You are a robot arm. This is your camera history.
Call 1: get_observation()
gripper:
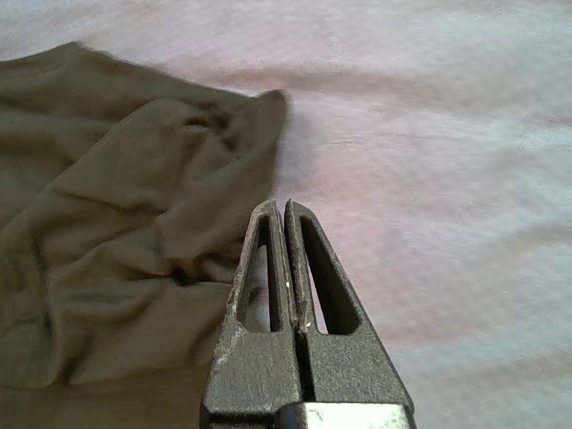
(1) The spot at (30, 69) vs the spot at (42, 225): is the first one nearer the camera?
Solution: no
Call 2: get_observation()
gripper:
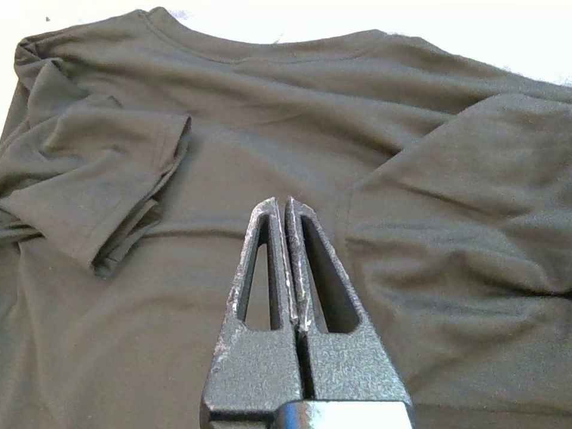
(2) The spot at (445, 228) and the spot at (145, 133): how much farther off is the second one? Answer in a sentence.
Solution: The depth of the spot at (145, 133) exceeds that of the spot at (445, 228) by 2.3 inches.
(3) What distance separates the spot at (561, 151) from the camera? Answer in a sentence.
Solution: The camera is separated from the spot at (561, 151) by 8.1 inches.
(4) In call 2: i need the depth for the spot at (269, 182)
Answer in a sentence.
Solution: The distance from the camera to the spot at (269, 182) is 9.8 inches.
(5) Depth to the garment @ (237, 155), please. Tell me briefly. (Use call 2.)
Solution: From the lens, the garment @ (237, 155) is about 10.3 inches away.
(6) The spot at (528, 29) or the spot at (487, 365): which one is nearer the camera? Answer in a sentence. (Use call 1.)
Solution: Of the spot at (528, 29) and the spot at (487, 365), the one in front from the camera's view is the spot at (487, 365).
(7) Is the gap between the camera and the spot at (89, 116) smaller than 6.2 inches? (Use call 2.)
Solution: no
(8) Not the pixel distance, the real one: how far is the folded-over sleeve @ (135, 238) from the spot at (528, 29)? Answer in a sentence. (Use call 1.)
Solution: A string stretched from the folded-over sleeve @ (135, 238) to the spot at (528, 29) would measure 10.3 inches.
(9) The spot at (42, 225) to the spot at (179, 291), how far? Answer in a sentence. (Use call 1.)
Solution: Going straight from the spot at (42, 225) to the spot at (179, 291) covers 4.4 inches.
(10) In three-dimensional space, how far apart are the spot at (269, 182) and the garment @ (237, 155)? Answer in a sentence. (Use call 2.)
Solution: The distance of the spot at (269, 182) from the garment @ (237, 155) is about 1.3 inches.
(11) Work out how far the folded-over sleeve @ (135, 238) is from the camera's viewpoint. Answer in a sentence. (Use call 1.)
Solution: The camera is separated from the folded-over sleeve @ (135, 238) by 8.7 inches.
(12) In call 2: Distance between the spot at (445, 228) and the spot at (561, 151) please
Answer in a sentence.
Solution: The distance separating the spot at (445, 228) and the spot at (561, 151) is roughly 2.6 inches.
